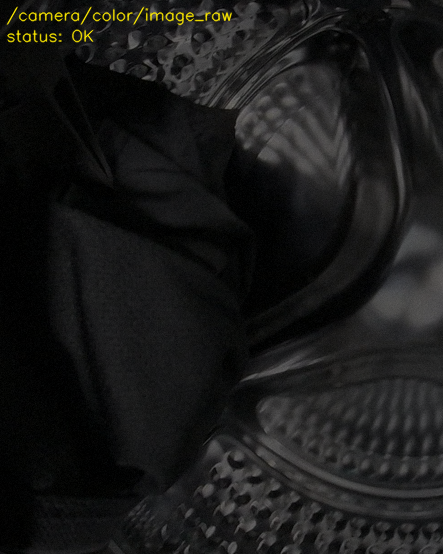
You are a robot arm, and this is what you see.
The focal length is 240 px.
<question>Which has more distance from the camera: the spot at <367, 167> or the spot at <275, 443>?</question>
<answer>The spot at <275, 443>.</answer>
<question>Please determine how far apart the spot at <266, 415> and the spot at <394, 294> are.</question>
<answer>19 cm.</answer>
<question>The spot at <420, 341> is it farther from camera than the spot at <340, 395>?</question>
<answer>No.</answer>
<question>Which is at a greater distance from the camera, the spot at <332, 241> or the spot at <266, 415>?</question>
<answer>The spot at <266, 415>.</answer>
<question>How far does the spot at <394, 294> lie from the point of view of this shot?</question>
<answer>14 cm.</answer>
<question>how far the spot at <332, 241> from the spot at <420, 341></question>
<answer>10 cm.</answer>
